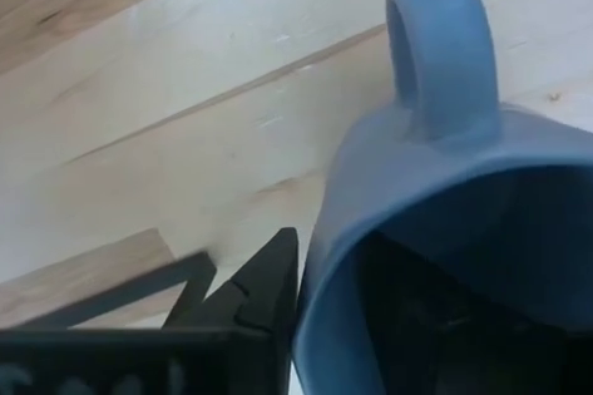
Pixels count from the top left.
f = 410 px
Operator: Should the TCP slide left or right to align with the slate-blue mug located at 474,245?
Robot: right
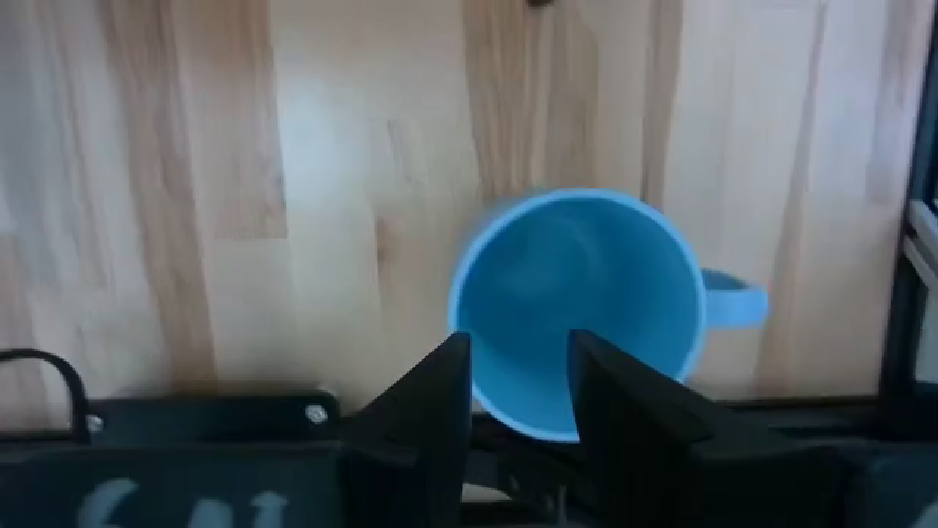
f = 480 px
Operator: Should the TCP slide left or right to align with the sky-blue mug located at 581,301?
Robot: right
